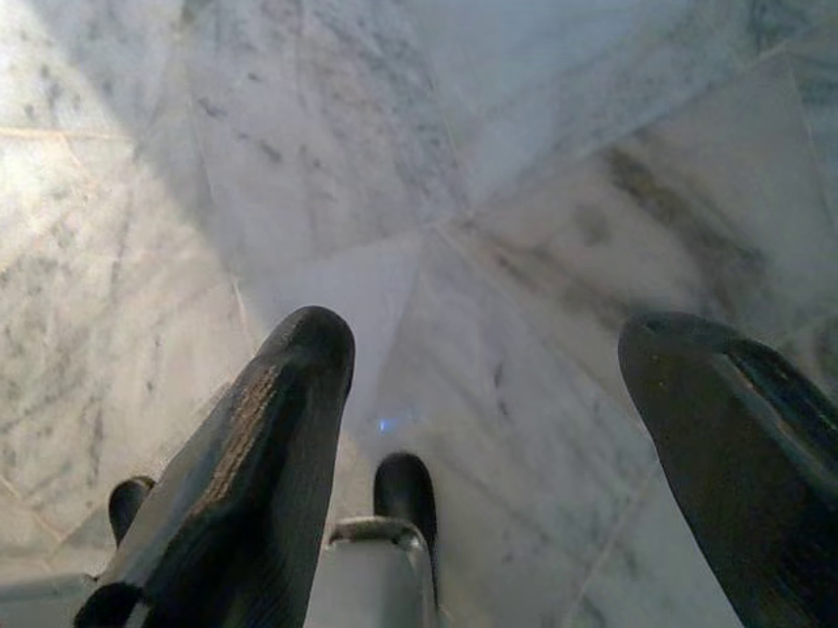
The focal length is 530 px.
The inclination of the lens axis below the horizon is 84 deg.
